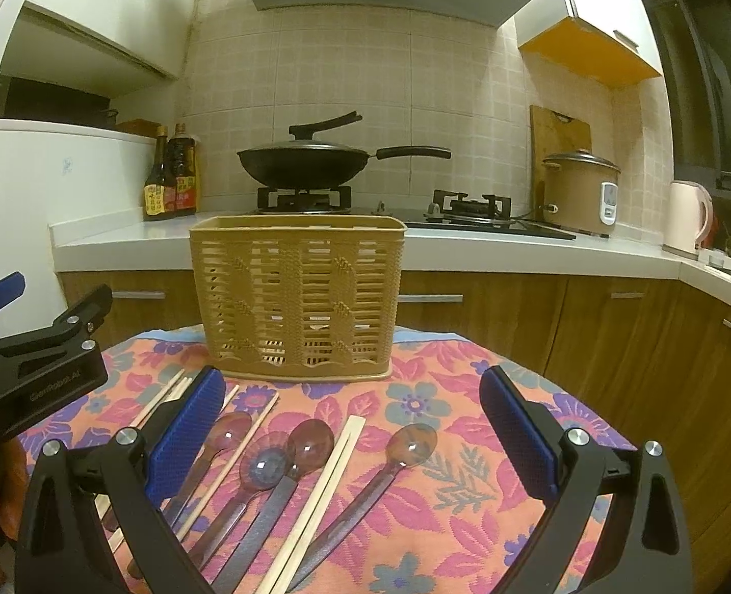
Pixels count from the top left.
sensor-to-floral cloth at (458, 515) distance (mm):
157
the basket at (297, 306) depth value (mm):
260
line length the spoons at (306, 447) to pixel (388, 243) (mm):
170
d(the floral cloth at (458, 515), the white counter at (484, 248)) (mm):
375
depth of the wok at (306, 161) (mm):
582
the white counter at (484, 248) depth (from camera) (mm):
443
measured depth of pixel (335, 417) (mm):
245
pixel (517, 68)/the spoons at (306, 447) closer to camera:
spoons at (306, 447)
